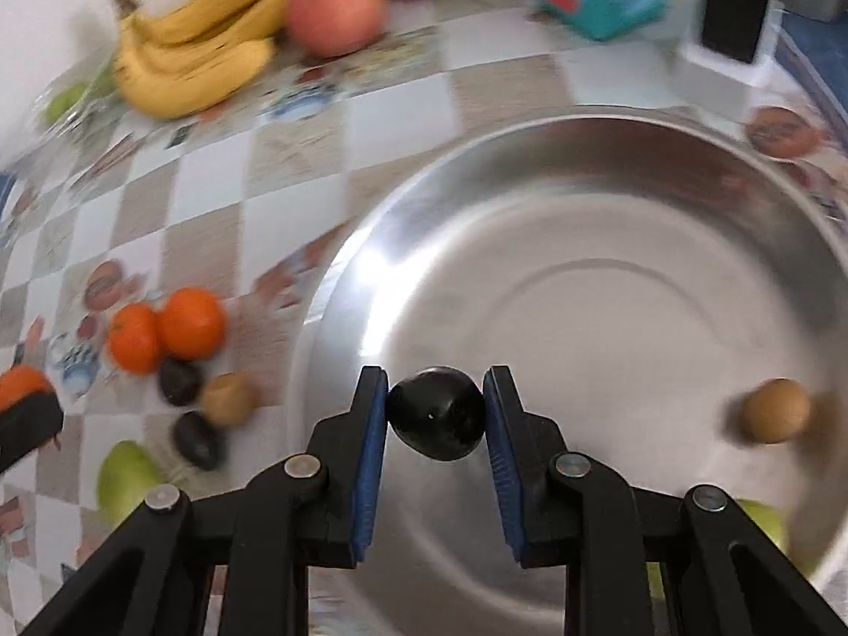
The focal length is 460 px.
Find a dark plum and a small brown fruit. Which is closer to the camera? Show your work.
Dark plum: pixel (437, 414), depth ≈ 10.4 cm
Small brown fruit: pixel (773, 411), depth ≈ 12.4 cm
Compare the depths: 10.4 < 12.4
Closer: dark plum
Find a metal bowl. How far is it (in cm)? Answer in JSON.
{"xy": [582, 167], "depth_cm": 19.6}
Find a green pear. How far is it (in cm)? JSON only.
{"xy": [126, 478], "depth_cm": 16.4}
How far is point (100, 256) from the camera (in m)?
0.28
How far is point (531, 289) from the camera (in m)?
0.19
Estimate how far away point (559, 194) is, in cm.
20.1
